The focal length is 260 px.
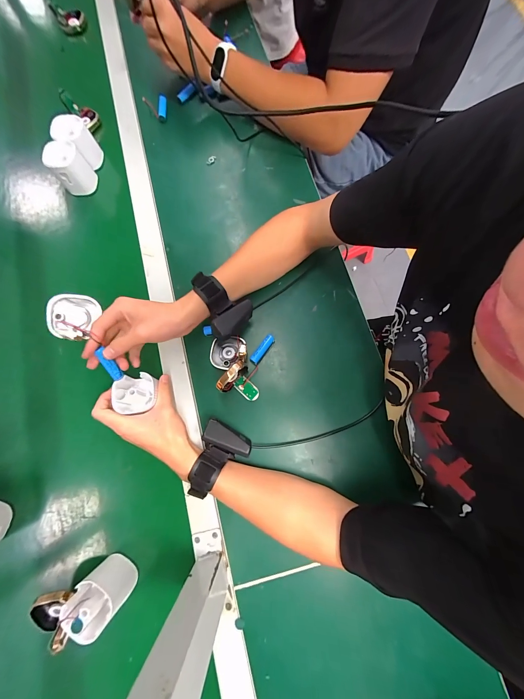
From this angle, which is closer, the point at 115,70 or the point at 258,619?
the point at 258,619

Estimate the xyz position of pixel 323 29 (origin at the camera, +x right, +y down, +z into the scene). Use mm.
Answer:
(115, -601, 493)

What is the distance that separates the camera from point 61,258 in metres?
0.52

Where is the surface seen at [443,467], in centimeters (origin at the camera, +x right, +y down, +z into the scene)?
(16.3, 10.6, 23.5)

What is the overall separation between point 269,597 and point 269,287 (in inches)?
17.41

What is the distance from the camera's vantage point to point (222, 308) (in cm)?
37.4

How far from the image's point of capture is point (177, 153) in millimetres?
522

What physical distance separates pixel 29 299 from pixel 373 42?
0.69 m

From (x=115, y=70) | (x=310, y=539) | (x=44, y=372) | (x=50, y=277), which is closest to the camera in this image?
(x=310, y=539)

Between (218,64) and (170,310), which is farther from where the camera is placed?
(218,64)

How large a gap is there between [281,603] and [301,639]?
5.0 cm

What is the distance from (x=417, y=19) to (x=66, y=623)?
913 mm

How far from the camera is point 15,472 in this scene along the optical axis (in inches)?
15.96

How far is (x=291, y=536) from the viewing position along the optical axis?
30.8 cm

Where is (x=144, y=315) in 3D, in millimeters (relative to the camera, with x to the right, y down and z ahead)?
(-148, -42, 331)

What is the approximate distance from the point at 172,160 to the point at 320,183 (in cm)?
35.9

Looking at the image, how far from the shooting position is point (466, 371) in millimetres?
221

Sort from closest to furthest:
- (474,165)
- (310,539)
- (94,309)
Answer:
(474,165) → (310,539) → (94,309)

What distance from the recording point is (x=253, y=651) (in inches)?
13.26

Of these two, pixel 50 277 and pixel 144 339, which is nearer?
pixel 144 339

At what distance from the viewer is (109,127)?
0.56m

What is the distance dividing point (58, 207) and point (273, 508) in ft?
2.13

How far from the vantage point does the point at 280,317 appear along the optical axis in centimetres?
42.3
